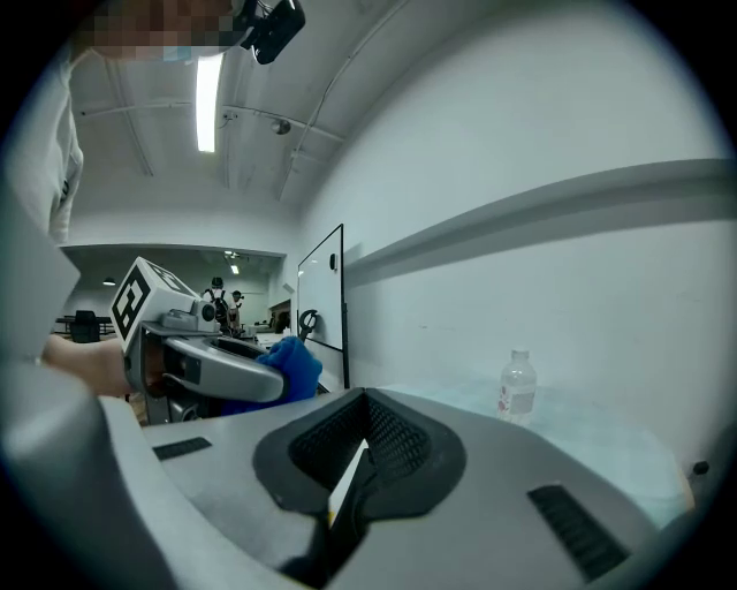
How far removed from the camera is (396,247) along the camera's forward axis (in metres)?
1.048

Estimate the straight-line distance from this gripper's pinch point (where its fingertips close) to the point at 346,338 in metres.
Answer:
1.052

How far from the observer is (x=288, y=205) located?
2.844 metres

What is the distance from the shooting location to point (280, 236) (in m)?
2.722

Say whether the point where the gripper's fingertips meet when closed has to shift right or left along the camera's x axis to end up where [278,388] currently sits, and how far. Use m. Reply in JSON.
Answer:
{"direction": "left", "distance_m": 0.056}

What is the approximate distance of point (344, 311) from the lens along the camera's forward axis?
1.142 m

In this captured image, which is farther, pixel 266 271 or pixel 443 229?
pixel 266 271

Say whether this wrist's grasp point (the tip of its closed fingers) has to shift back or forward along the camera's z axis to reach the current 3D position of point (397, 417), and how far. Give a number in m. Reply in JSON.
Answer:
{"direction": "back", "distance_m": 0.032}

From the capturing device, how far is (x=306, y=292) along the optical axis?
1.786 m

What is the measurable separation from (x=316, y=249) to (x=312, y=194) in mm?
1461

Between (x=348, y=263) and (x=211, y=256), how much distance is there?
4410 millimetres

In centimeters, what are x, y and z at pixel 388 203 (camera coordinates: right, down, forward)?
(13.4, -62.6, 103.3)

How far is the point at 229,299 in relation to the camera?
233.8cm

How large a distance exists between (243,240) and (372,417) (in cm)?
317.9

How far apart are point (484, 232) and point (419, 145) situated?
2.131 feet

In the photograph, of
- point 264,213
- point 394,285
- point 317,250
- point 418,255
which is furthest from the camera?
point 264,213

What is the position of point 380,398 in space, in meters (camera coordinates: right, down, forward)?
(0.008, 0.059, 0.096)

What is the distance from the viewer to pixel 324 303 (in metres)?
1.381

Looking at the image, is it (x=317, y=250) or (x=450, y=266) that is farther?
(x=317, y=250)

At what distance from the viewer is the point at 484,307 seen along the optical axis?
0.712 metres

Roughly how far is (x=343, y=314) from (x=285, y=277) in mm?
2115

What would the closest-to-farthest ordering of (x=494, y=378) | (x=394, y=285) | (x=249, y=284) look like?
(x=494, y=378)
(x=394, y=285)
(x=249, y=284)

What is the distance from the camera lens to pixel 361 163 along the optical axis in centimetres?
131.5

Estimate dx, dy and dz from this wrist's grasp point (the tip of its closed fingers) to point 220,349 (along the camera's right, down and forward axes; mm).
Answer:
(-110, -14, 4)

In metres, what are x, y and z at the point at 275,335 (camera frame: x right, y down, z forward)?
(-1.488, 0.579, 2.588)

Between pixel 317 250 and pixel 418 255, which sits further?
pixel 317 250

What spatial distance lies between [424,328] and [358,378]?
88.8 cm
